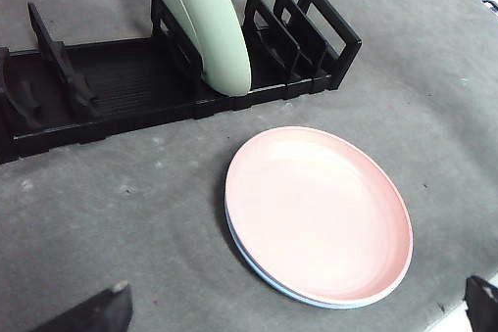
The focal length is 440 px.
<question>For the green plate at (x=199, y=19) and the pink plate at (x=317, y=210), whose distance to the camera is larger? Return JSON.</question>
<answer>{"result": "pink plate"}</answer>
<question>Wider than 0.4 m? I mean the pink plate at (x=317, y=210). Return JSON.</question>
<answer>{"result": false}</answer>
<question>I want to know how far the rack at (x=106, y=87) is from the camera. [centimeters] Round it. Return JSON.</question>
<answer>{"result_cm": 47}</answer>
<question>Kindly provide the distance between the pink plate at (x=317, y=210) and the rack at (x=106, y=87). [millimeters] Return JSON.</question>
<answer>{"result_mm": 255}</answer>
